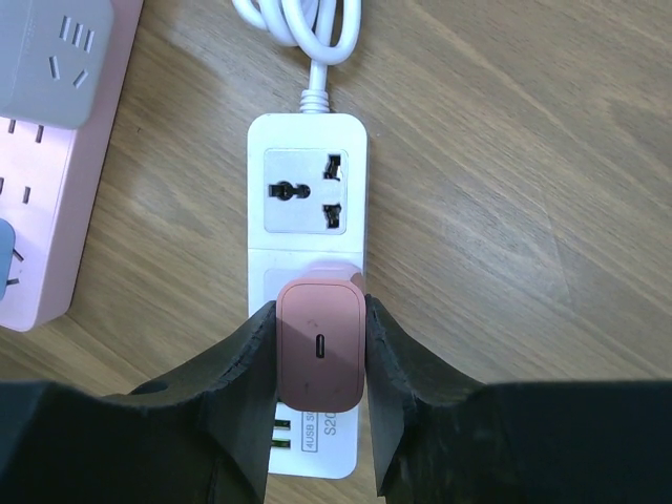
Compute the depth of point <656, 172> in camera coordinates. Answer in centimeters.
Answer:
17.9 centimeters
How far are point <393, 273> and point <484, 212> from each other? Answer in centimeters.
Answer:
5.0 centimeters
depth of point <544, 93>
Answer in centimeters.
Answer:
17.9 centimeters
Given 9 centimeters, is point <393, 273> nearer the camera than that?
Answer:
No
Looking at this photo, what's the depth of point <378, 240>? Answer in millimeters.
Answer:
196 millimeters
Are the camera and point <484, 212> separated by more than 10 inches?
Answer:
No
